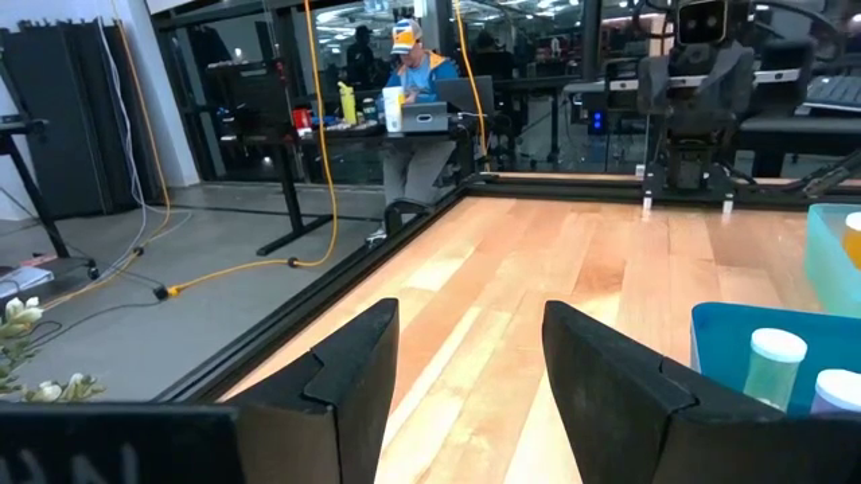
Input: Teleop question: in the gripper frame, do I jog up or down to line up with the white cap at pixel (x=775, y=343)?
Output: down
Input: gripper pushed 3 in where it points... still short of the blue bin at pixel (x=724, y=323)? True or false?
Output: True.
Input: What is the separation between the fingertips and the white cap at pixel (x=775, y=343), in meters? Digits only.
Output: 0.238
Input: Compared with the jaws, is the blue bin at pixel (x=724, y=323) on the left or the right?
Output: right
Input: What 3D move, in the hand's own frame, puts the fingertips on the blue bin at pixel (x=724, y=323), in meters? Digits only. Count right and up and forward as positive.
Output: [0.188, -0.096, 0.165]
